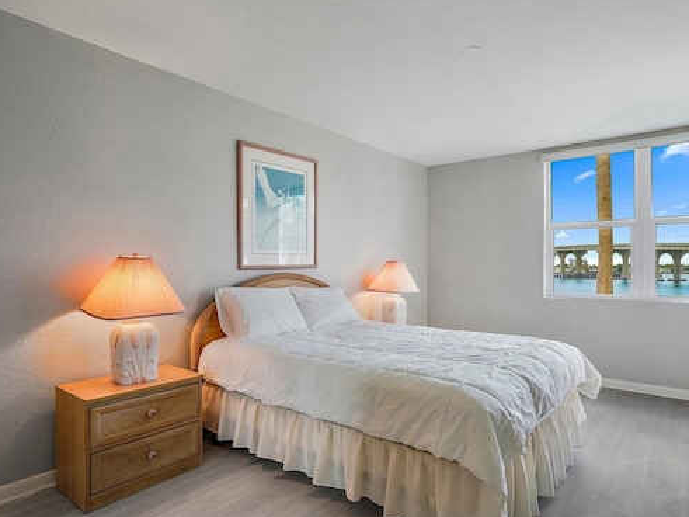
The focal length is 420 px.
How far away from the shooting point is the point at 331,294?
370cm

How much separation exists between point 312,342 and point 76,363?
1.35 m

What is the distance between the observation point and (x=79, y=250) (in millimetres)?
2543

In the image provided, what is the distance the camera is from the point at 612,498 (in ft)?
6.73

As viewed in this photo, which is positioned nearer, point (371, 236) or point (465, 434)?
point (465, 434)

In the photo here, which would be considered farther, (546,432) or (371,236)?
(371,236)

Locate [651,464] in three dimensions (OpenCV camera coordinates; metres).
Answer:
(1.86, 1.25, 2.39)

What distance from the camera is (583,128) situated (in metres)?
3.74

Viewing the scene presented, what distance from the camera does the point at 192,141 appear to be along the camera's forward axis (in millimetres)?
3076

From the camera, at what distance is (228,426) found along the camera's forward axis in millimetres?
2783

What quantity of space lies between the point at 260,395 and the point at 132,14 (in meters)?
2.15

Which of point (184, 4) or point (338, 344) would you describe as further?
point (338, 344)

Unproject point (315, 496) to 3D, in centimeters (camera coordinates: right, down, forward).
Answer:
(-15, 124, 218)

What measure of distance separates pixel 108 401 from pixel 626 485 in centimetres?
276

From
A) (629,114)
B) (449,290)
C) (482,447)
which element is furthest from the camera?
(449,290)

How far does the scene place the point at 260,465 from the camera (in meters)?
2.56

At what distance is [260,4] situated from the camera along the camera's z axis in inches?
84.6

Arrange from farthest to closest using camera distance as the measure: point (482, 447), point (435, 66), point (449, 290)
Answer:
point (449, 290)
point (435, 66)
point (482, 447)

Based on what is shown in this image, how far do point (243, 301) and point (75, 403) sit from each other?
44.4 inches

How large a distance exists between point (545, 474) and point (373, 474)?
0.88 metres

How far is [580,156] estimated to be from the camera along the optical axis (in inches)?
165

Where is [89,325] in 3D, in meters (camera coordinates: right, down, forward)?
(-1.49, 0.39, 2.58)

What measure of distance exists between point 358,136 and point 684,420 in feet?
12.1
